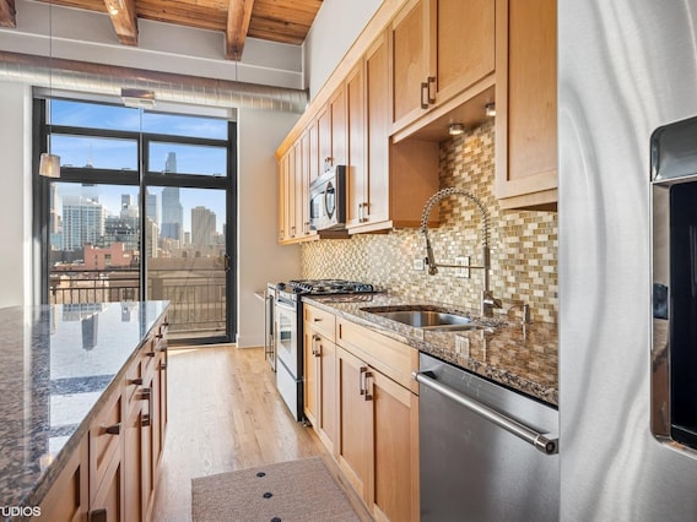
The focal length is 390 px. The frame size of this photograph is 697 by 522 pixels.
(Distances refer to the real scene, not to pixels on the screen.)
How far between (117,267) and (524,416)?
5178mm

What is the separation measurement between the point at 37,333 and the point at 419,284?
1947 millimetres

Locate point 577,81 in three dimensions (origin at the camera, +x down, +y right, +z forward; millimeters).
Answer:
(-314, 398, 704)

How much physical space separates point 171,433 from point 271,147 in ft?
12.4

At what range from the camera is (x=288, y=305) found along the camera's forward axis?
2982 millimetres

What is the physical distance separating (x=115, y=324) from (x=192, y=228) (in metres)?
3.79

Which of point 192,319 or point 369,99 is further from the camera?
point 192,319

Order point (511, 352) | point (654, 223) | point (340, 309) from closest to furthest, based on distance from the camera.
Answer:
point (654, 223) < point (511, 352) < point (340, 309)

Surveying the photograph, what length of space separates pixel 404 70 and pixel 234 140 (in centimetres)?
383

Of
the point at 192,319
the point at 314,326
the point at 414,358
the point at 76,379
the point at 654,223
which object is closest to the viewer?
the point at 654,223

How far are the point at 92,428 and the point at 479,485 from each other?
3.15 feet

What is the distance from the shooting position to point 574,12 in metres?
0.71

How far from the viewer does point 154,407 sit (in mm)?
1764

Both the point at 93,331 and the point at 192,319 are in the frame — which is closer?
the point at 93,331

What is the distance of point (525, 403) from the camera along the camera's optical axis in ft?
3.07

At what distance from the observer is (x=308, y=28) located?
15.7ft

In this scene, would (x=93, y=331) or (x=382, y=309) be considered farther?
(x=382, y=309)

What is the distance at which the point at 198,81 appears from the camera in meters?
4.29

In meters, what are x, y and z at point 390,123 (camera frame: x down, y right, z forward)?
(-0.75, 0.23, 2.15)

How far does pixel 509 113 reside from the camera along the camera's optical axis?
4.44ft

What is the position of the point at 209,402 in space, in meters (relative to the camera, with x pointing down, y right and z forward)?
(1.17, -1.15, 3.20)

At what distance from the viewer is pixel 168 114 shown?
4.98 metres

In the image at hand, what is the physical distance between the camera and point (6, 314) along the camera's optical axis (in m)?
1.87
